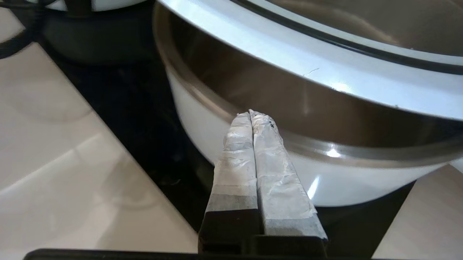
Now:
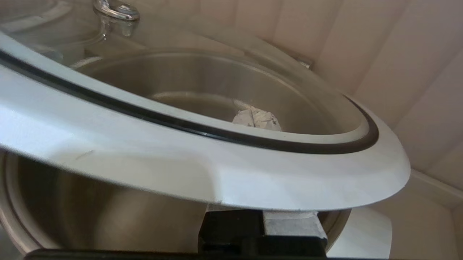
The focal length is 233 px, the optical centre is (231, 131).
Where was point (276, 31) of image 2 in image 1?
out of view
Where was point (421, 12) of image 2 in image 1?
out of view
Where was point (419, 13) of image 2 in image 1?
out of view
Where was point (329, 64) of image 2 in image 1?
out of view
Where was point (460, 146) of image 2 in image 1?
out of view
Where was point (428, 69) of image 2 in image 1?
out of view
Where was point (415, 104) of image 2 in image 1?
out of view
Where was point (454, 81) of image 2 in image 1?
out of view
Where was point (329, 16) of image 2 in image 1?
out of view
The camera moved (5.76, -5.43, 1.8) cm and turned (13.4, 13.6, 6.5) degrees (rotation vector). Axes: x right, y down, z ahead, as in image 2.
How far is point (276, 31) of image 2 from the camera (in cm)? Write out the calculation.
Same point in image 1: out of view, so can't triangulate
Depth ~ 36.0 cm
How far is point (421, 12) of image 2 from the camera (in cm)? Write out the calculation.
Same point in image 1: out of view, so can't triangulate
Depth ~ 26.0 cm
